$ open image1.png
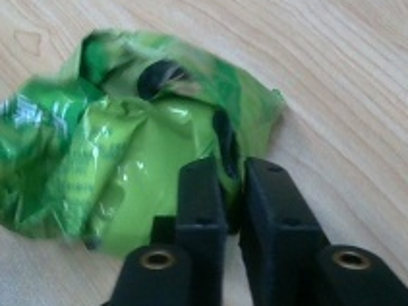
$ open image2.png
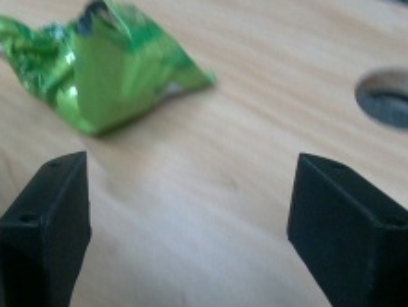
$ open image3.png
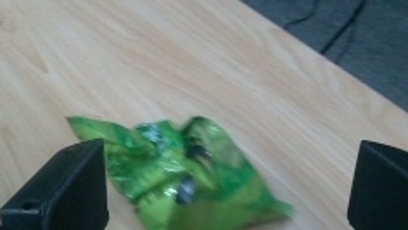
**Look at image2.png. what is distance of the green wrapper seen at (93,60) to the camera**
The depth is 18.1 cm.

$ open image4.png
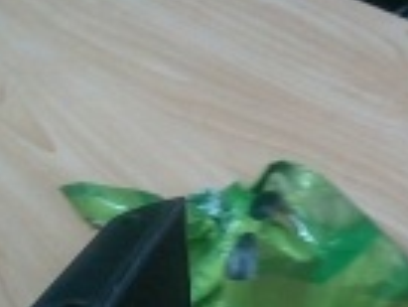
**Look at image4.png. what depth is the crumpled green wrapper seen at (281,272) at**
About 18.1 cm.

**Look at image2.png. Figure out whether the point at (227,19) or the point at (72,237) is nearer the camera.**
The nearer one is the point at (72,237).

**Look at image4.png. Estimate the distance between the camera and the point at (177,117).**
35.7 cm from the camera.

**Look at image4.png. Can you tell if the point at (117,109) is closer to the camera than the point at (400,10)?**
yes

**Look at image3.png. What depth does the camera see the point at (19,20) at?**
The depth is 37.0 cm.

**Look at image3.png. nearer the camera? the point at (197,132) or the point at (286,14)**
The point at (197,132) is nearer the lens.

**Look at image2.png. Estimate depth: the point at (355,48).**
Approximately 26.9 cm.

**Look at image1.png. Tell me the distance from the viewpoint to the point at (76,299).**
I'd say 14.4 cm.

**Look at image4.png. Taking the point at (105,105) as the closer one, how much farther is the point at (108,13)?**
Something like 8.2 cm.

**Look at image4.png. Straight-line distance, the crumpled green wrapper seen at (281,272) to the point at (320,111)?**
About 16.2 cm.

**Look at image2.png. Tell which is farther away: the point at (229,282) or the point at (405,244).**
The point at (229,282), I'd say.

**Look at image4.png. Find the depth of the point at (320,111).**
Estimated at 32.9 cm.

